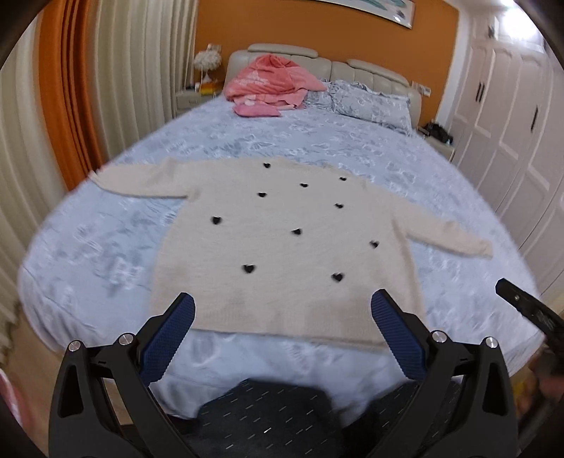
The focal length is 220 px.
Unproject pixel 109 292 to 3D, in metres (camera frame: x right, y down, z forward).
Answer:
(-0.292, 0.109, 0.271)

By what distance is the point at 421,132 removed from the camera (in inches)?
68.44

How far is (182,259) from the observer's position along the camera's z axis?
0.339 metres

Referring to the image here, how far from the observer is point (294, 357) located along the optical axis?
25.6cm

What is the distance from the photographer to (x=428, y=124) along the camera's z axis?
5.870 ft

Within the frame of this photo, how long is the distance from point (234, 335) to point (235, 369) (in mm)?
50

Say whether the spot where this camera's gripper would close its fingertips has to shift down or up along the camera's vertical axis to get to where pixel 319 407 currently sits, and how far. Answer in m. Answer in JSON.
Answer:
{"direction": "down", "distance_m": 0.168}

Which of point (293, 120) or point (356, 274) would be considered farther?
point (293, 120)

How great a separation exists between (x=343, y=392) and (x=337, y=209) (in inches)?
15.00

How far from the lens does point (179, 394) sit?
0.687ft

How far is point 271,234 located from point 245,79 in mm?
1422

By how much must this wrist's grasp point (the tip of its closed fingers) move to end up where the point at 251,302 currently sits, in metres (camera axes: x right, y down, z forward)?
(-0.043, 0.073, 0.173)

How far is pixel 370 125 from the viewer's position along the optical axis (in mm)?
1259

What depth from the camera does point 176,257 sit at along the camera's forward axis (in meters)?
0.340

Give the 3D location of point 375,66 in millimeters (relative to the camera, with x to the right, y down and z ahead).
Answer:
(868, -1496, 1441)

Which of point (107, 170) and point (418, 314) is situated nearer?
point (418, 314)

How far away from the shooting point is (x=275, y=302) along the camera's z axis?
30.9cm

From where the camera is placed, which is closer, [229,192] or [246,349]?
[246,349]

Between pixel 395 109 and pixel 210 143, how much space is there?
1.411 m

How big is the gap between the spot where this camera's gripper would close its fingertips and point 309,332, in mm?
189

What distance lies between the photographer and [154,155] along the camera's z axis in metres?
0.613

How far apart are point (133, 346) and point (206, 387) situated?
0.241 meters

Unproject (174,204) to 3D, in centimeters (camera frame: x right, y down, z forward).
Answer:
(-24.4, -5.6, 45.1)

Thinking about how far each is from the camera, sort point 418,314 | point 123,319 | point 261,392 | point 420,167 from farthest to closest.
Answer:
point 420,167, point 418,314, point 123,319, point 261,392

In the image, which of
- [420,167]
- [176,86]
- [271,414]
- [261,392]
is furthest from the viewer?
[176,86]

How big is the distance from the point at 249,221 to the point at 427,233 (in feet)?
1.519

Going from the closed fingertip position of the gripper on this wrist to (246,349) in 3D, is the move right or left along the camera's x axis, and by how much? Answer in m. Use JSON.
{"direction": "left", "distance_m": 0.046}
